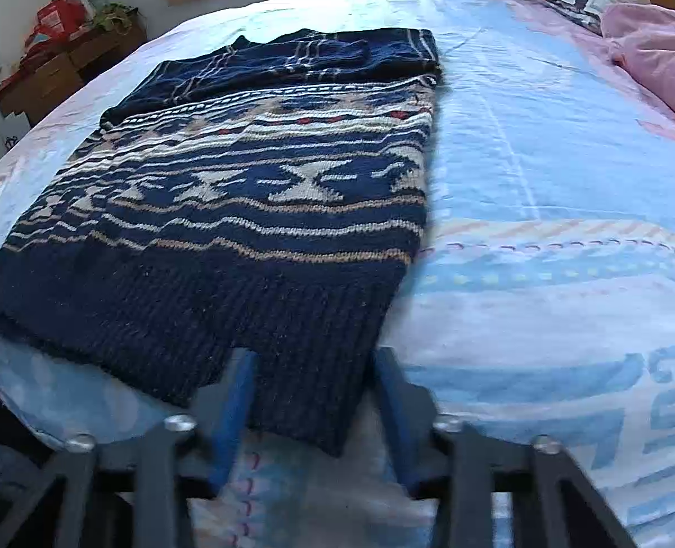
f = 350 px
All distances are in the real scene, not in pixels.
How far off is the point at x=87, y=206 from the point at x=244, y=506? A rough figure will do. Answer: roughly 269 mm
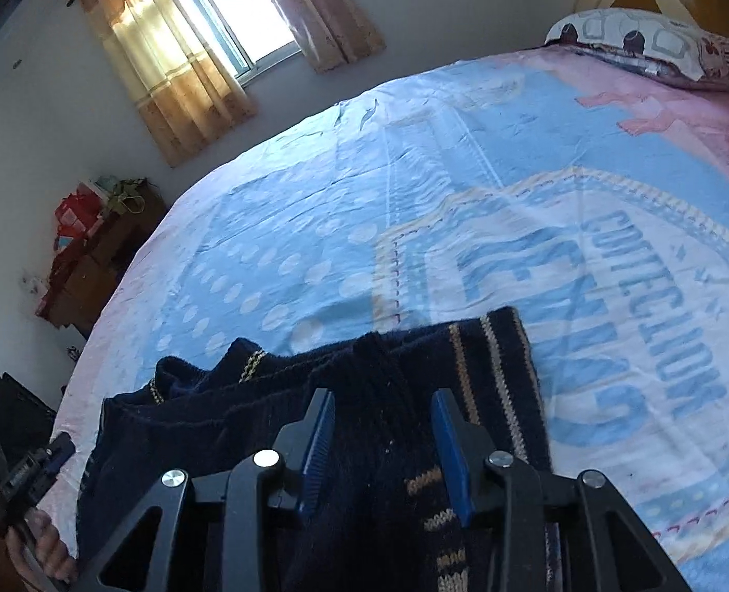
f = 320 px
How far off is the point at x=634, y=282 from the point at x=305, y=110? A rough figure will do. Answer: roughly 1944 mm
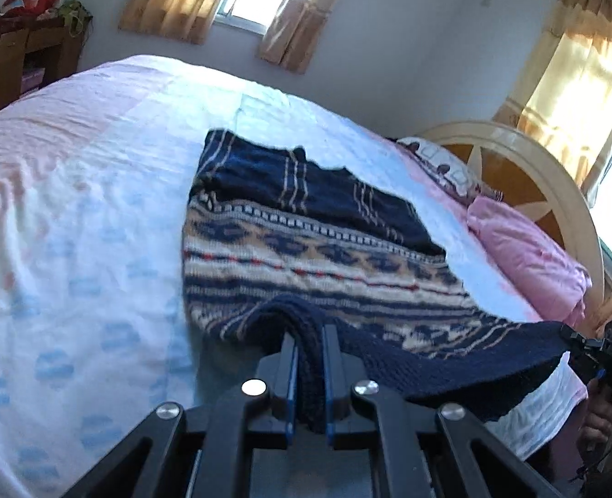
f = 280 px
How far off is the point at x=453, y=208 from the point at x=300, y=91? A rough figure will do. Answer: roughly 1684 mm
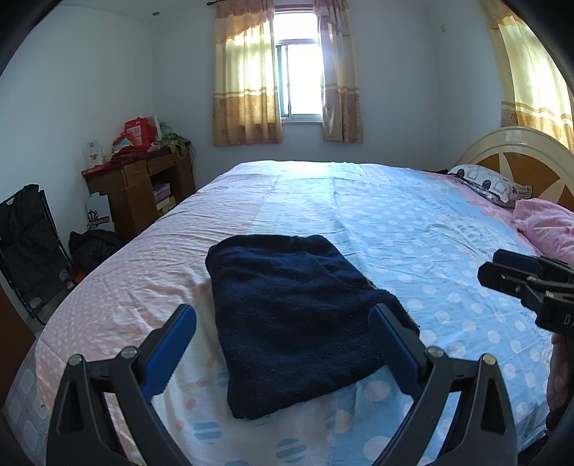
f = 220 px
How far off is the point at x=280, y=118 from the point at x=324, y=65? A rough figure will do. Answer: roughly 755 mm
